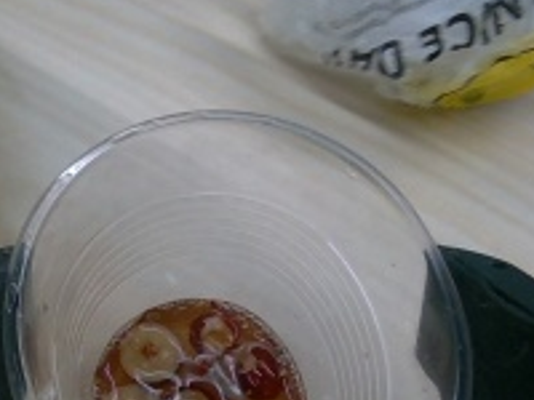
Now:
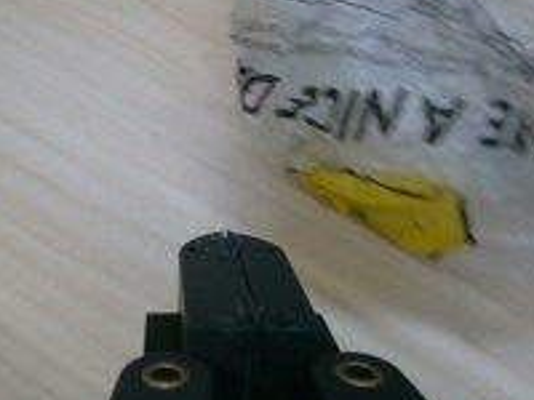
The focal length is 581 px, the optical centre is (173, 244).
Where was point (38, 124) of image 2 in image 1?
[244, 44]
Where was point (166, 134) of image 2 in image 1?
hidden
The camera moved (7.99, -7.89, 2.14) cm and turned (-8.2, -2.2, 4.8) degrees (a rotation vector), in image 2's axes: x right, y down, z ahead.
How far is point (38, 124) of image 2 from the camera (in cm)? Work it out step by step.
Same point in image 1: (244, 44)
Lens distortion: small
Corrected for the turn = (244, 44) rotated by (8.2, 2.2, -4.8) degrees = (250, -63)
Parallax in x = 250 - 38 = 212 px
Pixels from centre = 250 - 173 = 77 px
Depth = (focal length * move right - pixels from centre * move ahead) / parallax = (581 * 7.99 - 77 * 2.14) / 212 = (4642.19 - 164.78) / 212 = 4477.41 / 212 = 21.1 cm
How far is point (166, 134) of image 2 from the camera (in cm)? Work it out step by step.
Same point in image 1: hidden, so can't triangulate
Depth ≈ 20.7 cm
